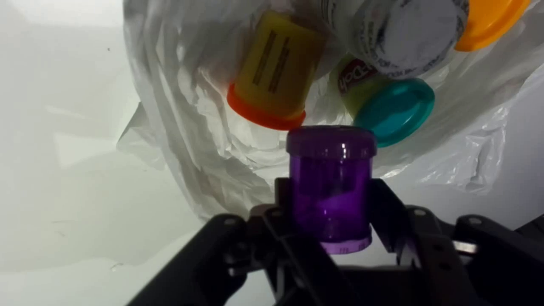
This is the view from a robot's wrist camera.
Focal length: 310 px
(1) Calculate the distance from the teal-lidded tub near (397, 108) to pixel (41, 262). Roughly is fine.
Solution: 13in
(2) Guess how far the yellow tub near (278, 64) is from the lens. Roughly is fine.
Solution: 7in
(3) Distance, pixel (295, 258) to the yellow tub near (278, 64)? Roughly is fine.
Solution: 4in
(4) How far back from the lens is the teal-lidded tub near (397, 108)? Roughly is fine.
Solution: 7in
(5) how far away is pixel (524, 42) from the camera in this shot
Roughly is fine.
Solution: 8in
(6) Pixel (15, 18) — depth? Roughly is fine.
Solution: 6in
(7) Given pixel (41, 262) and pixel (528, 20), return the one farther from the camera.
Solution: Pixel (41, 262)
